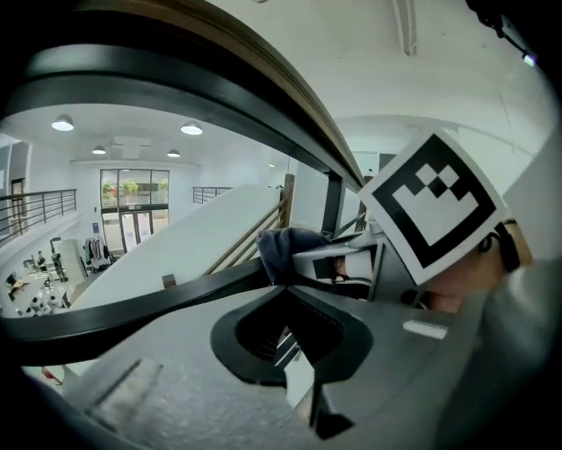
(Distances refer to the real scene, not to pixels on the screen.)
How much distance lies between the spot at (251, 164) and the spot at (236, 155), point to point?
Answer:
~2.7ft
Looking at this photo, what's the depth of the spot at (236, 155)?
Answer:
~11.7ft
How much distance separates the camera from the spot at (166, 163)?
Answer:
~15.7ft
